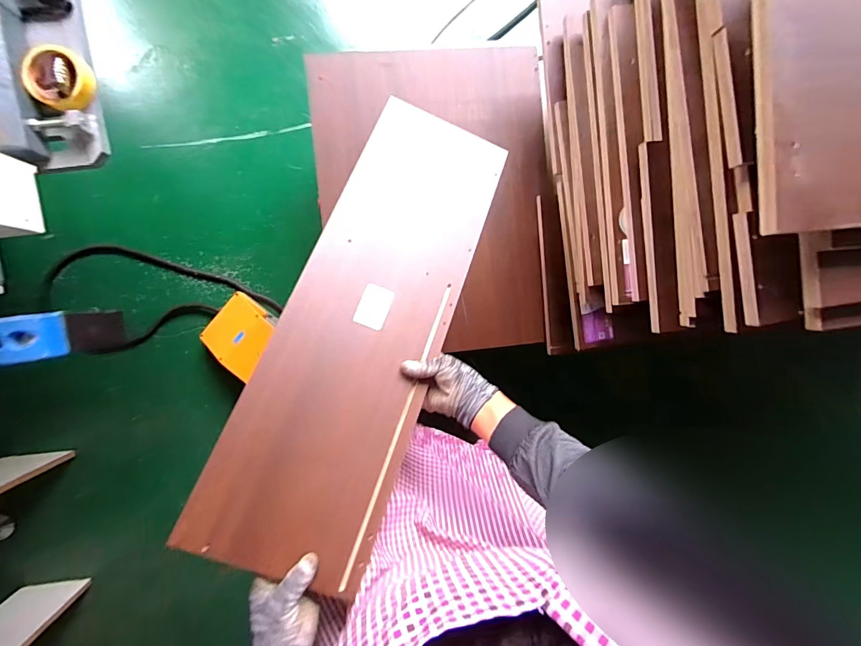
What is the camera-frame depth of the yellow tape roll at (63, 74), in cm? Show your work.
Edge pixels: (21, 78), (96, 78)
Real size across the view ~ 12.2 cm
Apparent size = 96 - 21 = 75 px
Focal length ~ 400 px
Depth = focal length * real size / apparent size = 400 * 12.2 / 75 = 65.1 cm
